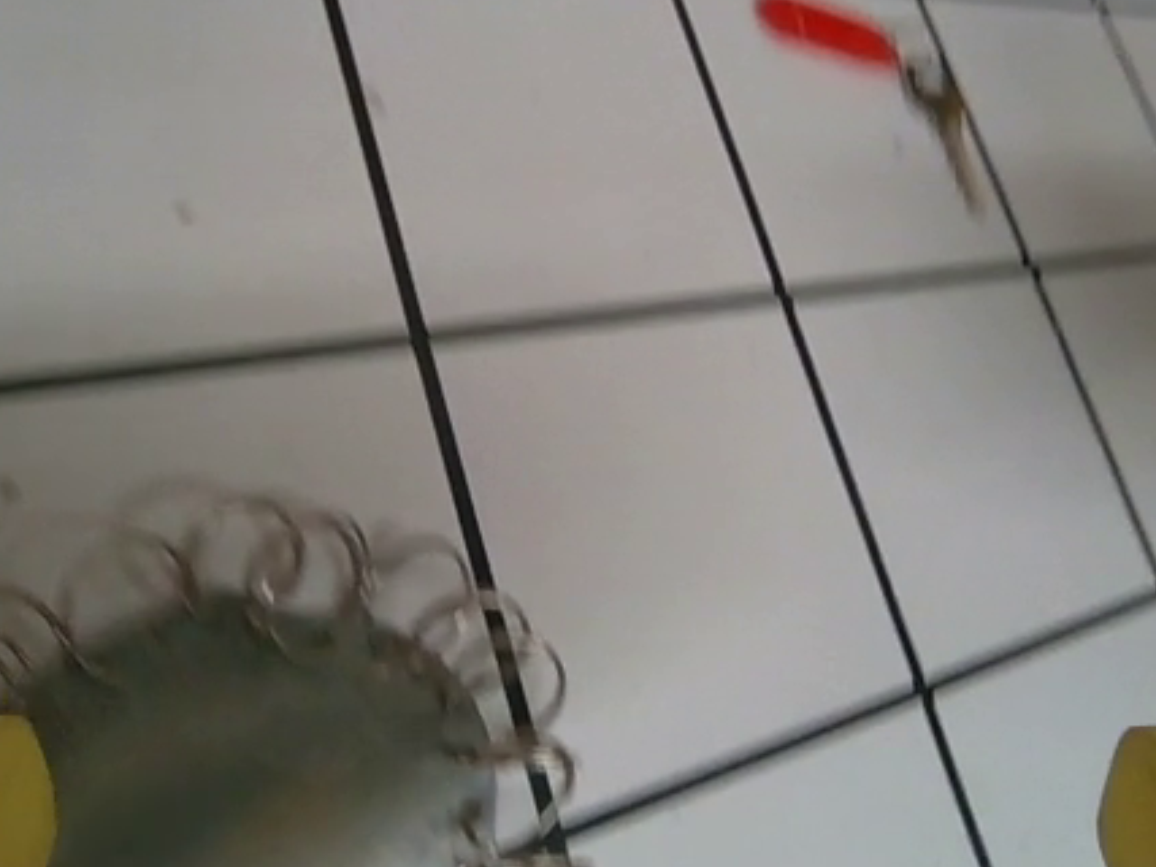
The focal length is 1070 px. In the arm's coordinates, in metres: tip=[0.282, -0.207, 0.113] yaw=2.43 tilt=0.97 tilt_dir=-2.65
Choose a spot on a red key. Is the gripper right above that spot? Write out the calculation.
Red key: pixel (797, 20)
Spot straight below the gripper: (288, 816)
Gap right in the picture ≈ 0.124 m
Gap up in the picture ≈ 0.218 m
Picture right, in the arm's axes = (cos(yaw), sin(yaw)) = (cos(2.43), sin(2.43)) = (-0.757, 0.653)
Picture up, in the arm's axes = (-sin(yaw), cos(yaw)) = (-0.653, -0.757)
Move = gap right × picture right + gap up × picture up = 0.124 × (-0.757, 0.653) + 0.218 × (-0.653, -0.757) = (-0.236, -0.084) m
New position = tip + move = (0.282, -0.207) + (-0.236, -0.084) = (0.046, -0.291) m
Length of the move = √((-0.236)² + (-0.084)²) = 0.251 m
Lined up (within 0.02 m)? 0.251 ≥ 0.02, so no
